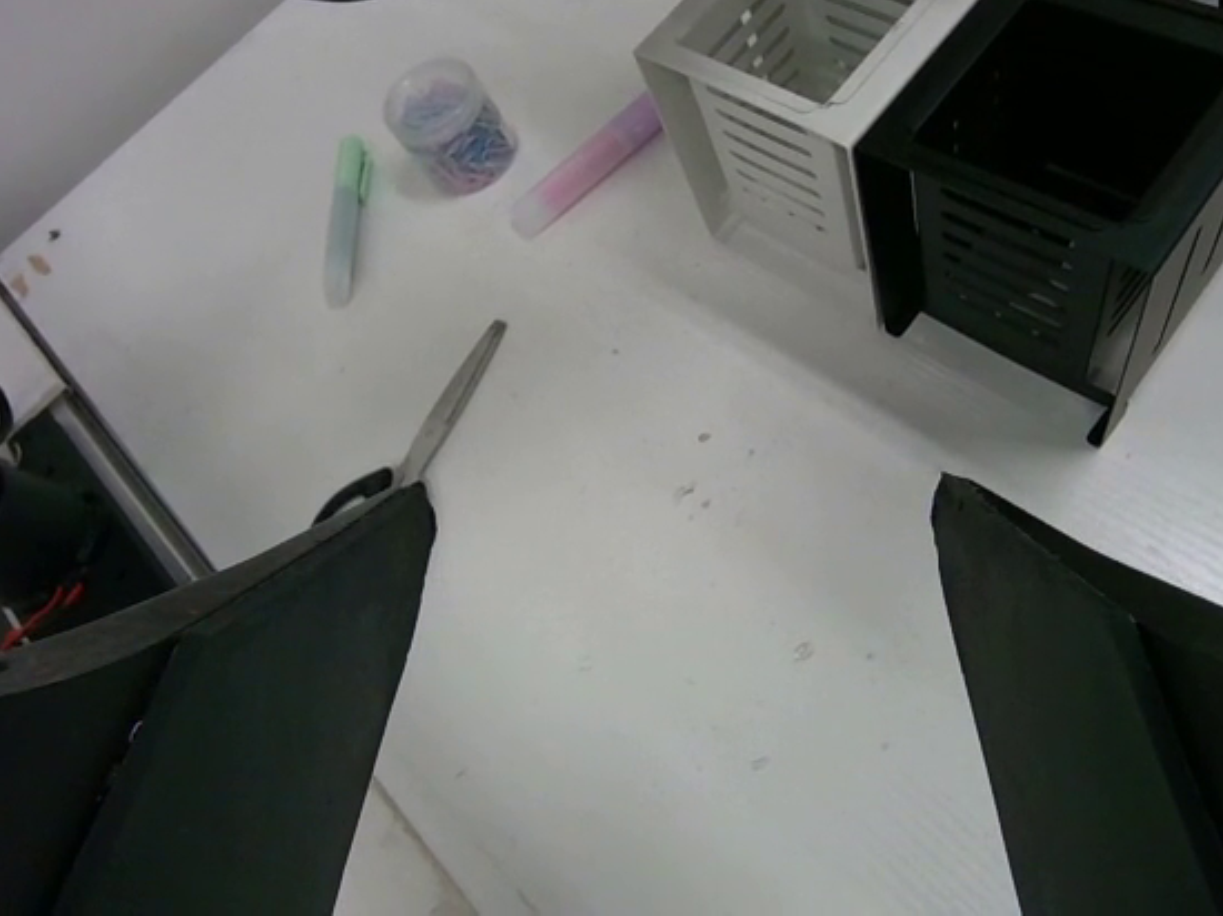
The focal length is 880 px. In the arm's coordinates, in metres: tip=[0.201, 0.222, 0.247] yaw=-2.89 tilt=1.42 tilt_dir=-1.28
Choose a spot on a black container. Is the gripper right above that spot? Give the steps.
Black container: pixel (1075, 161)
Going straight down, the gripper lands at: (851, 731)
Offset right in the picture ≈ 0.120 m
Offset up in the picture ≈ 0.206 m
Picture right, in the arm's axes = (cos(yaw), sin(yaw)) = (cos(-2.89), sin(-2.89)) = (-0.969, -0.249)
Picture up, in the arm's axes = (-sin(yaw), cos(yaw)) = (0.249, -0.969)
Move = offset right × picture right + offset up × picture up = 0.120 × (-0.969, -0.249) + 0.206 × (0.249, -0.969) = (-0.065, -0.229) m
Goal = tip + move = (0.201, 0.222) + (-0.065, -0.229) = (0.136, -0.007) m
Distance to move = √((-0.065)² + (-0.229)²) = 0.238 m
Lined up (within 0.02 m)? 0.238 ≥ 0.02, so no
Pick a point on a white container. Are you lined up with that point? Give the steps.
White container: pixel (788, 50)
Going straight down, the gripper lands at: (851, 731)
Offset right in the picture ≈ 0.008 m (as if seen from straight overhead; perspective puts the point's pixel left of the landing spot)
Offset up in the picture ≈ 0.281 m
Picture right, in the arm's axes = (cos(yaw), sin(yaw)) = (cos(-2.89), sin(-2.89)) = (-0.969, -0.249)
Picture up, in the arm's axes = (-sin(yaw), cos(yaw)) = (0.249, -0.969)
Move = offset right × picture right + offset up × picture up = 0.008 × (-0.969, -0.249) + 0.281 × (0.249, -0.969) = (0.062, -0.274) m
Goal = tip + move = (0.201, 0.222) + (0.062, -0.274) = (0.263, -0.052) m
Distance to move = √(0.062² + (-0.274)²) = 0.281 m
Lined up (within 0.02 m)? 0.281 ≥ 0.02, so no
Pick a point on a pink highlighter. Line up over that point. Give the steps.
Pink highlighter: pixel (634, 125)
Going straight down, the gripper lands at: (851, 731)
Offset right in the picture ≈ -0.088 m
Offset up in the picture ≈ 0.320 m
Picture right, in the arm's axes = (cos(yaw), sin(yaw)) = (cos(-2.89), sin(-2.89)) = (-0.969, -0.249)
Picture up, in the arm's axes = (-sin(yaw), cos(yaw)) = (0.249, -0.969)
Move = offset right × picture right + offset up × picture up = -0.088 × (-0.969, -0.249) + 0.320 × (0.249, -0.969) = (0.165, -0.288) m
Goal = tip + move = (0.201, 0.222) + (0.165, -0.288) = (0.366, -0.066) m
Distance to move = √(0.165² + (-0.288)²) = 0.332 m
Lined up already (within 0.02 m)? 0.332 ≥ 0.02, so no
